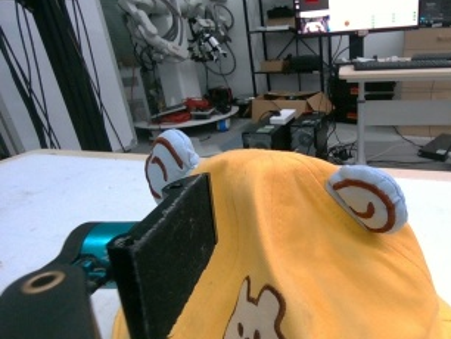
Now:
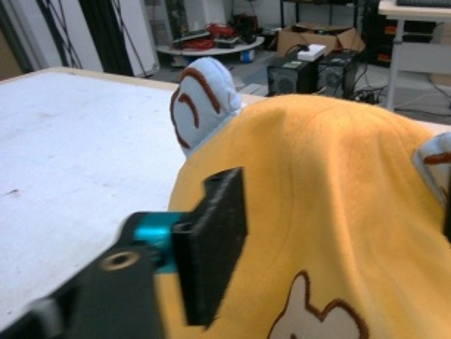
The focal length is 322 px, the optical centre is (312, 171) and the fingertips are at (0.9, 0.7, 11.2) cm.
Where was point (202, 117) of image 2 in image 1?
[169, 172]
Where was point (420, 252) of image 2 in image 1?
[342, 258]
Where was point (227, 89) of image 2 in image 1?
[187, 150]
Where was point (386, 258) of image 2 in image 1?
[313, 263]
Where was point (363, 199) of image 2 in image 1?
[287, 218]
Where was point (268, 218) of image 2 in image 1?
[225, 244]
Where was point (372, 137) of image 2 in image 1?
[289, 173]
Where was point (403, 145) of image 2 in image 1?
[315, 177]
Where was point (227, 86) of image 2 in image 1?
[187, 147]
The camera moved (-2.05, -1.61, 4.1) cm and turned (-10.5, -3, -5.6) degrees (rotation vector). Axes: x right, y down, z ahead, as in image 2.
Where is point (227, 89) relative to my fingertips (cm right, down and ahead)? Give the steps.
In image 1: (187, 150)
Lens distortion: small, but there's too little parallax to triangulate reliably
Depth ≈ 14.2 cm
Right of the camera = (x − centre x) × depth / focal length = (227 − 312) × 14.2 / 322 = -3.7 cm
Down from the camera = (y − centre y) × depth / focal length = (89 − 171) × 14.2 / 322 = -3.6 cm
Offset = (right, down, depth) − fingertips = (-3.7, -3.6, 14.2) − (0.9, 0.7, 11.2) = (-4.6, -4.3, 3.0) cm
If I closed now, would that point be between the fingertips? no
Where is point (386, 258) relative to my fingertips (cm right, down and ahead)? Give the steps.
In image 1: (313, 263)
Lens distortion: small
Corrected for the turn = (313, 263) rotated by (10.5, 3, 5.6) degrees = (324, 202)
Disparity in x = 324 − 386 = -62 px
Pixels from centre = 324 − 312 = 12 px
Depth = (focal length × move right − pixels from centre × move ahead) / disparity = (322 × (-2.05) − 12 × 4.1) / (-62) = (-660.1 − 49.2) / (-62) = -709.3 / (-62) = 11.4 cm
Right of the camera = (x − centre x) × depth / focal length = (386 − 312) × 11.4 / 322 = 2.6 cm
Down from the camera = (y − centre y) × depth / focal length = (258 − 171) × 11.4 / 322 = 3.1 cm
Offset = (right, down, depth) − fingertips = (2.6, 3.1, 11.4) − (0.9, 0.7, 11.2) = (1.7, 2.4, 0.2) cm
If I closed now, would that point be between the fingertips? no
